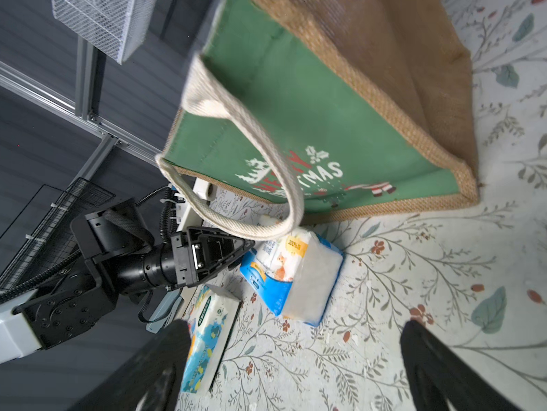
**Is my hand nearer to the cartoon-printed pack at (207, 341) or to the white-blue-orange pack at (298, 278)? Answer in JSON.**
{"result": "white-blue-orange pack"}

